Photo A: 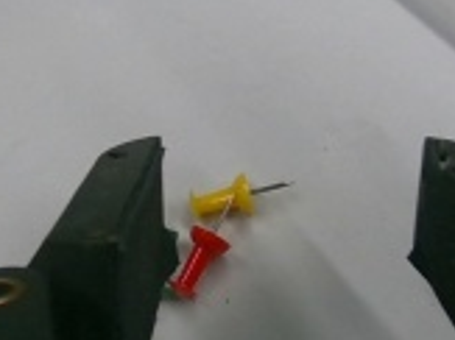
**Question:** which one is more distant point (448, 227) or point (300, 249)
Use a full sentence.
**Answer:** Between point (300, 249) and point (448, 227), the one that lies farther from the camera is point (300, 249).

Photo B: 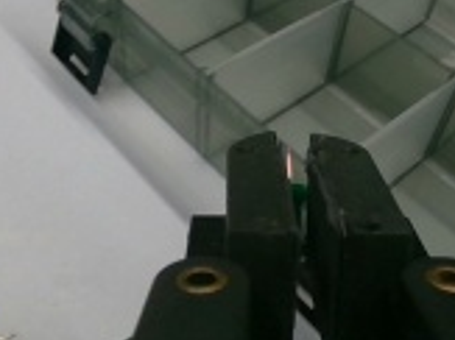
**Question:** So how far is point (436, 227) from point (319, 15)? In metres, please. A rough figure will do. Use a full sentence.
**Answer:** The direct distance between point (436, 227) and point (319, 15) works out to 0.08 m.

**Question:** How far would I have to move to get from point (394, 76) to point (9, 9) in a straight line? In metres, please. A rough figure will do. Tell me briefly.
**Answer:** The distance of point (394, 76) from point (9, 9) is about 0.16 m.

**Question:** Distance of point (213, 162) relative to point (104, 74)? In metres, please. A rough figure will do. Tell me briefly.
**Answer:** Going straight from point (104, 74) to point (213, 162) covers 0.06 m.

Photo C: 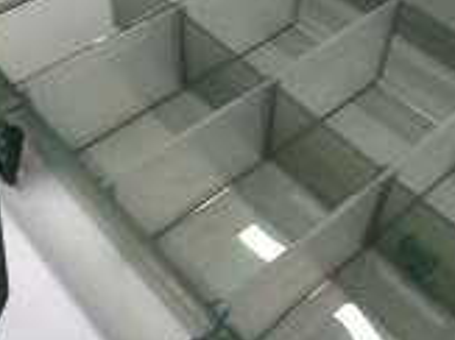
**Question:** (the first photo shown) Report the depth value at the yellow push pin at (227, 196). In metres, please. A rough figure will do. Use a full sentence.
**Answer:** The camera sees the yellow push pin at (227, 196) at a depth of 0.13 m.

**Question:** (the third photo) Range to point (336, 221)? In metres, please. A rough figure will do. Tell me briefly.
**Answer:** The camera's distance to point (336, 221) comes out to 0.16 m.

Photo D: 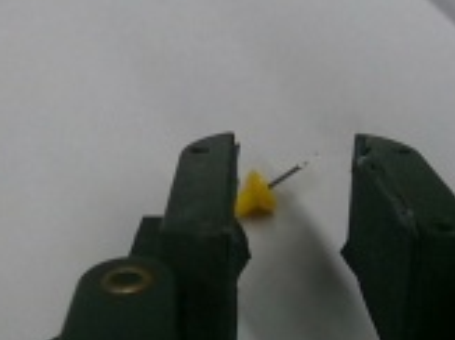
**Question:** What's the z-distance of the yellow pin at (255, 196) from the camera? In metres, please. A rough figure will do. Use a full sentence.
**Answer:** From the viewpoint of this photo, the yellow pin at (255, 196) is 0.12 m away.

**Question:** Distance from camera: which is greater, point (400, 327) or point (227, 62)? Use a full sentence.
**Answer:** In terms of distance to the camera, between point (400, 327) and point (227, 62) the larger belongs to point (227, 62).

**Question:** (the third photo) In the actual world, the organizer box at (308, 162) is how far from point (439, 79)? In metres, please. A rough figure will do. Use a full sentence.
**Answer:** The 3D distance between the organizer box at (308, 162) and point (439, 79) comes to 0.07 m.

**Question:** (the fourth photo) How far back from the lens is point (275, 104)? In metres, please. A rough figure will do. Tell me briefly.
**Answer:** Along the camera's viewing axis, point (275, 104) is 0.13 m out.

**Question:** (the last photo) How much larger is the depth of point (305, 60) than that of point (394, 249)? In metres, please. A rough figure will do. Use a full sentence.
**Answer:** The depth of point (305, 60) exceeds that of point (394, 249) by 0.06 m.

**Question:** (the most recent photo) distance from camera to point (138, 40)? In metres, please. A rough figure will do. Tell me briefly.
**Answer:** Measured from the camera, point (138, 40) is 0.14 m away.

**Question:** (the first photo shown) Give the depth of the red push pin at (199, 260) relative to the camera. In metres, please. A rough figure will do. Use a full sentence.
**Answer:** The photo places the red push pin at (199, 260) at a depth of 0.13 m.

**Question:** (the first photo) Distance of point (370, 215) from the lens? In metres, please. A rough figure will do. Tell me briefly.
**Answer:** The camera sees point (370, 215) at a depth of 0.13 m.

